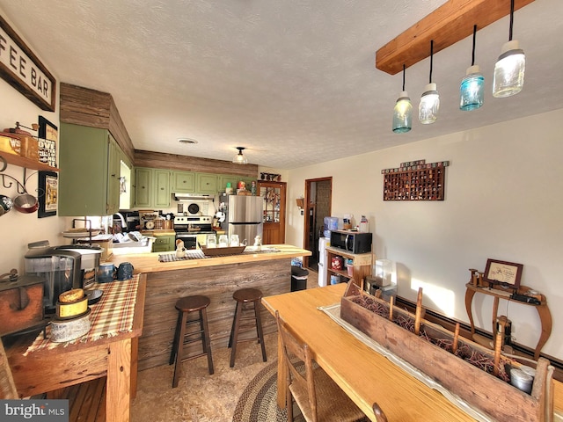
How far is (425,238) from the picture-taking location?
3.06 m

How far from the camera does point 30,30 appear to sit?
122 centimetres

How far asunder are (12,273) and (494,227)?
3.86 meters

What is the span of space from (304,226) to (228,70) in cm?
416

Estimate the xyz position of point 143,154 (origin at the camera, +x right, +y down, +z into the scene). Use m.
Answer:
(-2.66, -1.10, 4.38)

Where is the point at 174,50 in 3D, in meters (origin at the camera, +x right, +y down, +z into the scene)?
(-0.64, -0.96, 1.35)

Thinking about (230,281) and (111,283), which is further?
(230,281)

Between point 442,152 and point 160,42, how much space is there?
3.19 m

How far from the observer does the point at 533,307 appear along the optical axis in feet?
7.20

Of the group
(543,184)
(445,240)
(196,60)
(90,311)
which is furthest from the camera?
(445,240)

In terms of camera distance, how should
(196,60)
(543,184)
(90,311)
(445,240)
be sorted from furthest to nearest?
(445,240), (543,184), (196,60), (90,311)

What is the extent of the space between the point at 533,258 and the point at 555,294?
1.10 feet

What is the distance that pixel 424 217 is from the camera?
3076mm

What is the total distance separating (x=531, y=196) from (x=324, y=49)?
8.29ft

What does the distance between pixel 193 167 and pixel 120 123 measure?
2.32m

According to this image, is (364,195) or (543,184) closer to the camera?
(543,184)

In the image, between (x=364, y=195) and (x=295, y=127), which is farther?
(x=364, y=195)

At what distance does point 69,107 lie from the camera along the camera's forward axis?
5.90 ft

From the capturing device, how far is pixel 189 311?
1.84 m

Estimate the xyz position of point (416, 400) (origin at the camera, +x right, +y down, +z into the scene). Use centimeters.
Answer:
(49, 69, 82)

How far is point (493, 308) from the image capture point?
7.46 ft

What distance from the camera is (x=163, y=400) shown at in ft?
5.49

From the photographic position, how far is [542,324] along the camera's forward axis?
210cm
